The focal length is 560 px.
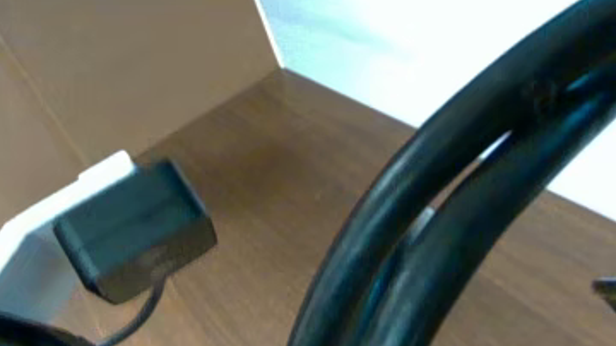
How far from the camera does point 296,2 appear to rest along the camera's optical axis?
36.69 inches

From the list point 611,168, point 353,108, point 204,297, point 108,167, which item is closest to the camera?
point 108,167

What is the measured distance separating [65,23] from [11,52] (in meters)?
0.093

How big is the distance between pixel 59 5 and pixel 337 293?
3.059 ft

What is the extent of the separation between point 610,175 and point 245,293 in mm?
428

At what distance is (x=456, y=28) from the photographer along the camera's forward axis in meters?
0.656

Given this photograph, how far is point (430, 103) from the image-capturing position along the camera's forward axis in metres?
0.772

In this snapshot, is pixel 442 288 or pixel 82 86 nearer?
pixel 442 288

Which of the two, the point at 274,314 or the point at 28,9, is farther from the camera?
the point at 28,9

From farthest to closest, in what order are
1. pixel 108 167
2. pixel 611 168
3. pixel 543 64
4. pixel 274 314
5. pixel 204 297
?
pixel 204 297, pixel 274 314, pixel 611 168, pixel 108 167, pixel 543 64

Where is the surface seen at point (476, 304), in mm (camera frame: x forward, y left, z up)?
(563, -174, -136)

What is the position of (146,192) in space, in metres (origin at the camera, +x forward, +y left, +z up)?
(0.169, 0.049, -0.006)

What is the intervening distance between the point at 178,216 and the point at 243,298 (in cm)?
52.1

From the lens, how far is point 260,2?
104.6 cm

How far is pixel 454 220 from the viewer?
61mm

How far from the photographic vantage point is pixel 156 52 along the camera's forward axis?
978 mm

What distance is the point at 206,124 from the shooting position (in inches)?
41.08

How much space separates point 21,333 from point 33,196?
2.877 ft

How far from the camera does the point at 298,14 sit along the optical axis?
953mm

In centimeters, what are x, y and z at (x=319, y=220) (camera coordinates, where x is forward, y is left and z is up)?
(74.0, -1.5, -6.4)

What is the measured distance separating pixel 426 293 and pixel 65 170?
1.003 metres

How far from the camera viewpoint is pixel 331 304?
0.067 metres

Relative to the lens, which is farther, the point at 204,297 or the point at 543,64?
the point at 204,297
